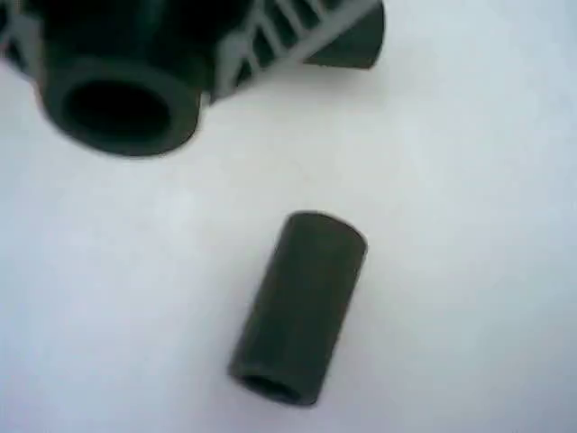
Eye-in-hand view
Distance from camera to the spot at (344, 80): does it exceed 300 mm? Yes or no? No.
